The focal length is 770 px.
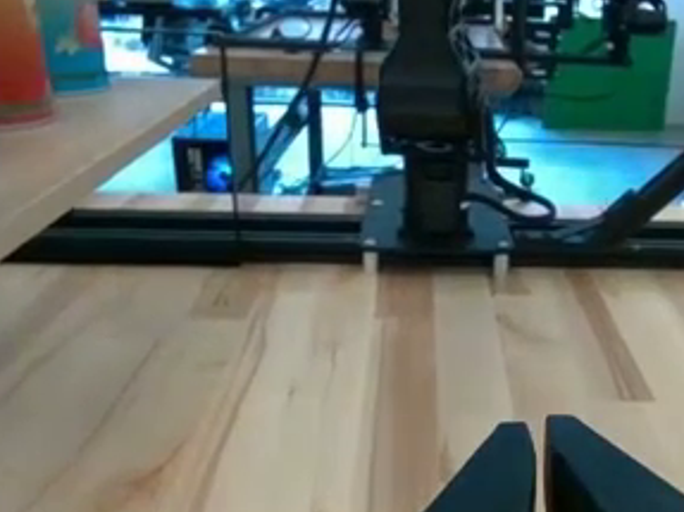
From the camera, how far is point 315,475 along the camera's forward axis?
38.7 centimetres

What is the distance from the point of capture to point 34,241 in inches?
26.34

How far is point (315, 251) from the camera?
2.148ft

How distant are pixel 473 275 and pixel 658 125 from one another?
4.32 m

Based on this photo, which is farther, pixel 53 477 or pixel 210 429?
pixel 210 429

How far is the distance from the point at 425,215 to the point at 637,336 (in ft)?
0.68

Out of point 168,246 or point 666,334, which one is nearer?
point 666,334

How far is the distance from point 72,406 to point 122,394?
2.7 centimetres

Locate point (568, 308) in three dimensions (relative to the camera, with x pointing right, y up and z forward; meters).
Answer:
(0.171, -0.039, 0.564)

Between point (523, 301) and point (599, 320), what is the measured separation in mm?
61

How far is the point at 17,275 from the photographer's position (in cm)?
64.0

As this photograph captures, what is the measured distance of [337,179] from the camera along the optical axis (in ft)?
9.21

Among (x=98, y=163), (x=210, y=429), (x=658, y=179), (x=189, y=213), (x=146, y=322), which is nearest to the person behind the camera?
(x=98, y=163)

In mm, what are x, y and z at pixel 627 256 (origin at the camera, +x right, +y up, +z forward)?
(245, 1, 636)

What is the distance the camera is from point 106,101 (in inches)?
19.91

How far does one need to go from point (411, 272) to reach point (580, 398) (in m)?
0.22

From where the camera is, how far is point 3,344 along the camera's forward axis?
53.0 centimetres

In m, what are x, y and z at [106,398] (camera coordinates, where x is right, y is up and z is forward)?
(-0.133, -0.083, 0.462)

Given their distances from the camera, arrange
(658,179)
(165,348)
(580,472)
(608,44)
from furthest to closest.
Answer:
(608,44) > (658,179) > (165,348) > (580,472)

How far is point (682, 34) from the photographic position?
4.36m

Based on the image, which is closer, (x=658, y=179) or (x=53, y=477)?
(x=53, y=477)

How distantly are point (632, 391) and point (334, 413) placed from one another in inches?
7.16

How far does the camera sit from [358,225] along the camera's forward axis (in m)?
0.69
